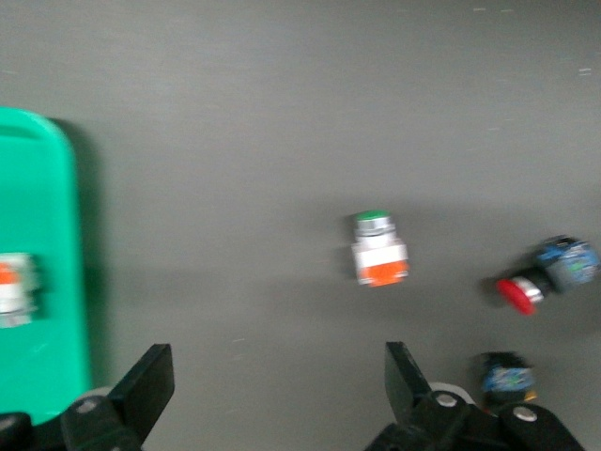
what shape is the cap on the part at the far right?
Round, like a disc

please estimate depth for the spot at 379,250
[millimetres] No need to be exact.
313

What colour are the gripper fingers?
Black

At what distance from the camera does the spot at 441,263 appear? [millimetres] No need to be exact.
348

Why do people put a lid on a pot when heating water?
It traps heat so the water boils faster.

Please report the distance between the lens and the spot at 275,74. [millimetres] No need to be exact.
302

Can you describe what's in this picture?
A wrist-camera view of a grey surface with a green tray on the left, a few small push-button style parts scattered around, and black gripper fingers at the bottom edge.

